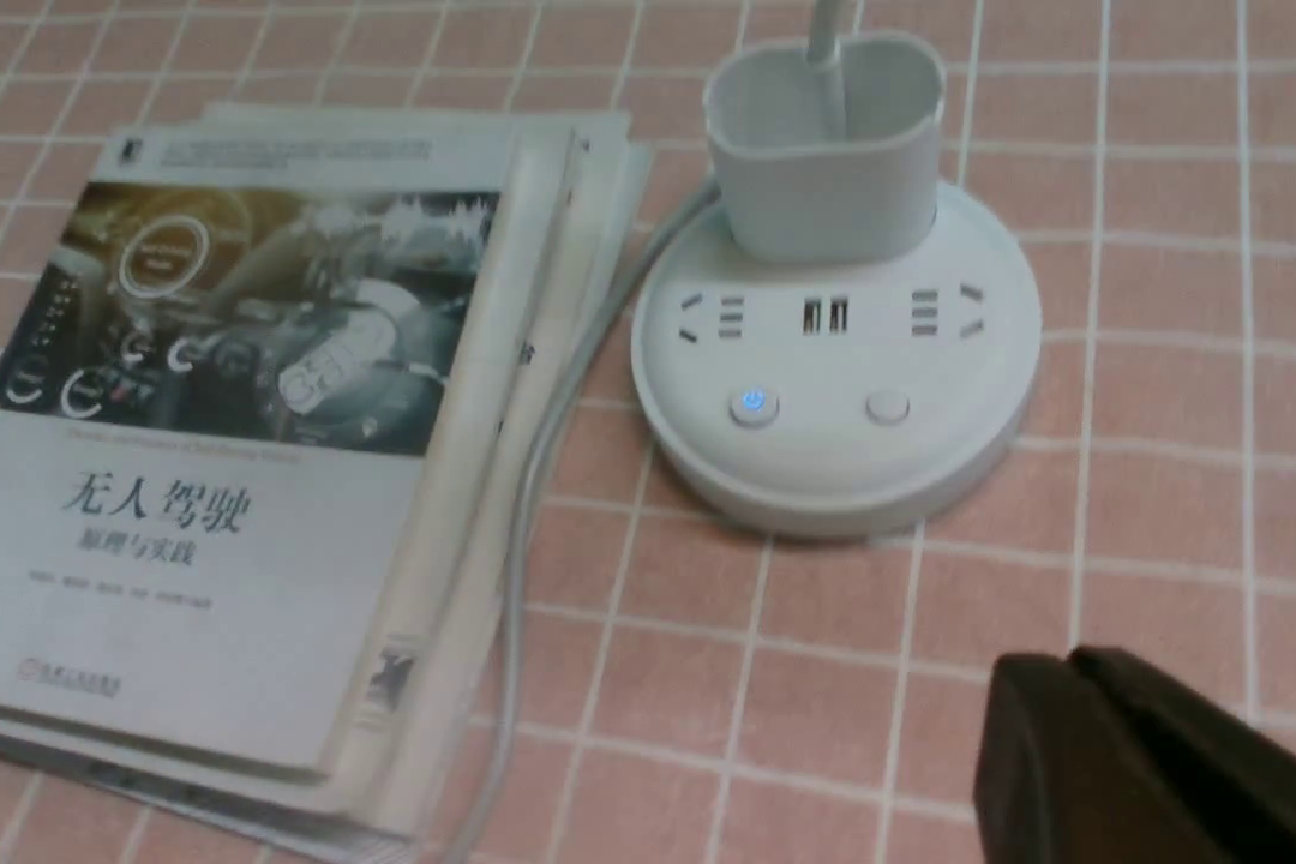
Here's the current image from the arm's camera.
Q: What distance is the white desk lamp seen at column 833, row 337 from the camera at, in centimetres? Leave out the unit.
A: 35.6
